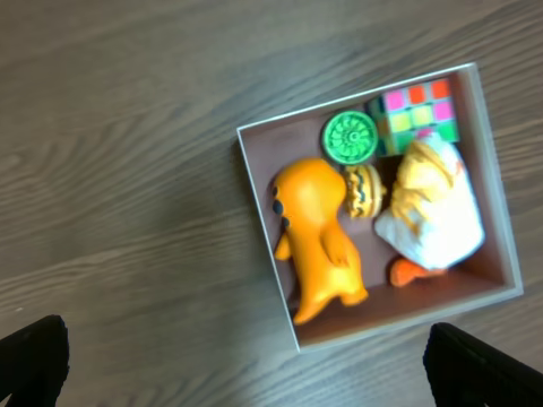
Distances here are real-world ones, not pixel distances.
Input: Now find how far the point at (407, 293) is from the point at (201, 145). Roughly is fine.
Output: It's about 249mm.
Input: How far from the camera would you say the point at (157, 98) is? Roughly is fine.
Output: I'd estimate 366mm.
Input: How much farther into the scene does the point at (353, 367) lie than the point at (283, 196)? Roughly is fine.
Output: The point at (353, 367) sits 79mm further back.
